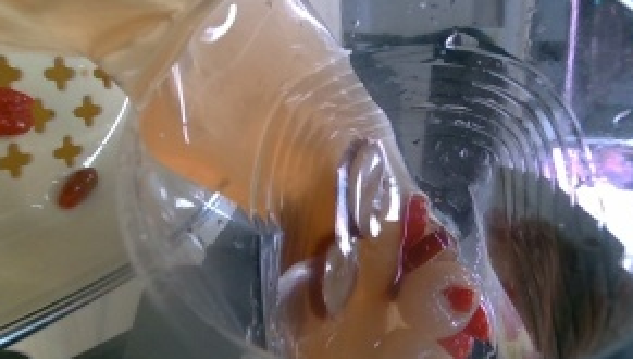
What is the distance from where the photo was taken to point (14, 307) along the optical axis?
0.095 meters

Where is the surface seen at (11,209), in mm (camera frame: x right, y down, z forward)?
(-69, 7, 113)

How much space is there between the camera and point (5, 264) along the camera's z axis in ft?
0.347

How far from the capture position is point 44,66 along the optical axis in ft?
0.379

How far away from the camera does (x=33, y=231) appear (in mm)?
114

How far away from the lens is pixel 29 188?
0.382 feet

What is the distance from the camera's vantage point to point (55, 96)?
11.9cm

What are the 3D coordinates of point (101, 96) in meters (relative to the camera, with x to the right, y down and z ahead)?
(-0.056, -0.022, 0.129)

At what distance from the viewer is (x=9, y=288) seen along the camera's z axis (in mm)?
101

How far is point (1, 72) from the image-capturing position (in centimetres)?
10.8

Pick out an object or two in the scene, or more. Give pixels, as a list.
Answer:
- cup (503, 183)
